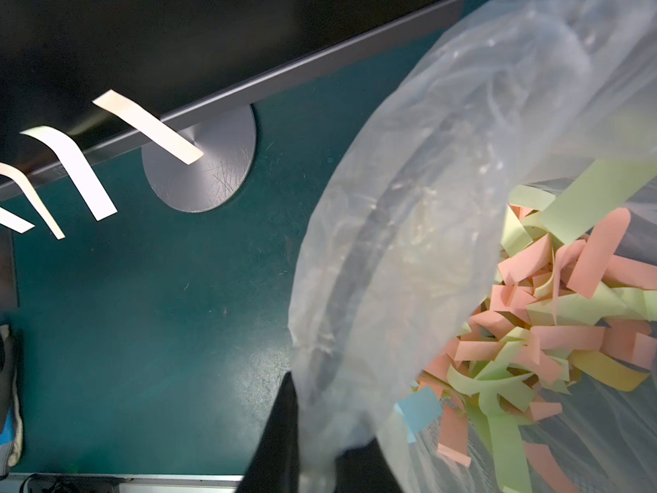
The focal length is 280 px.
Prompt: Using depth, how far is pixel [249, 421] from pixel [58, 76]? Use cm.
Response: 41.7 cm

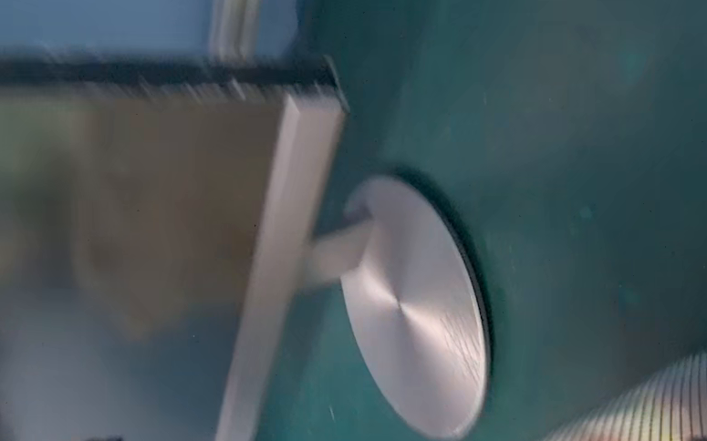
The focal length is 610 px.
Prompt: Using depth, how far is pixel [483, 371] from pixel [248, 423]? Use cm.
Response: 18.3 cm

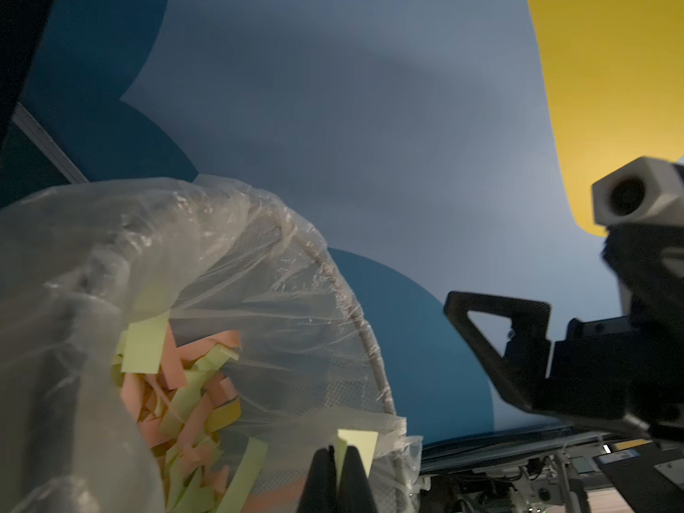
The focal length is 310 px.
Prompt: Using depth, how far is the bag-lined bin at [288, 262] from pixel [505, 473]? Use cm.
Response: 65.7 cm

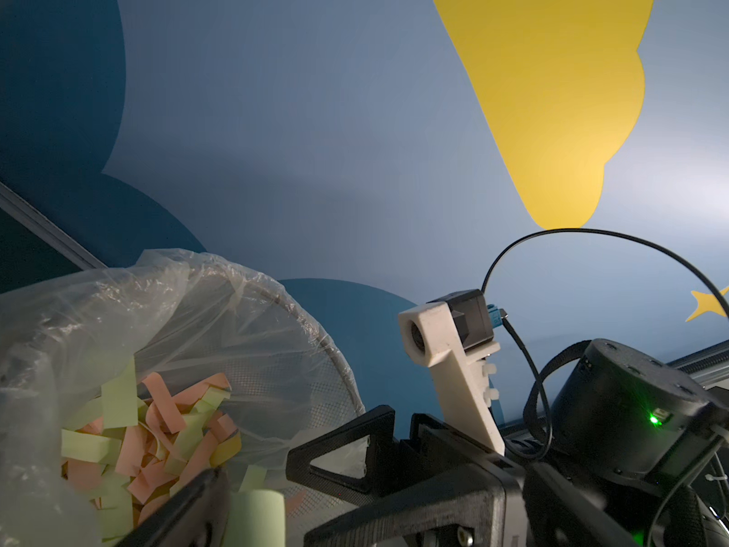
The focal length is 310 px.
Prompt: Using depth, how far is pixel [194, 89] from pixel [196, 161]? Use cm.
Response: 7.5 cm

